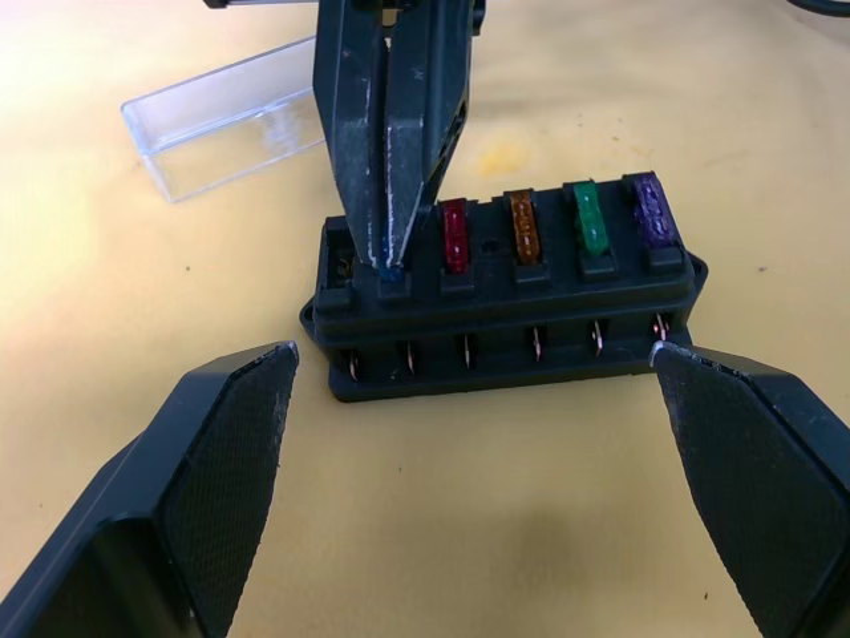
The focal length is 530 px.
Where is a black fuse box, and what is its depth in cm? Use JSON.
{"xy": [509, 322], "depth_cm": 12.9}
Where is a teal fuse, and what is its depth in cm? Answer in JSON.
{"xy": [589, 219], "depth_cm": 13.1}
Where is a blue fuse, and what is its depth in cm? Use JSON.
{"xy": [654, 215], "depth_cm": 13.1}
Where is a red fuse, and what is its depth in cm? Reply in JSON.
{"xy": [456, 235], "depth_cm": 12.9}
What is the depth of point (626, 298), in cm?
12.7
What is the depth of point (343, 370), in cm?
13.8
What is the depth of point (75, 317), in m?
0.17
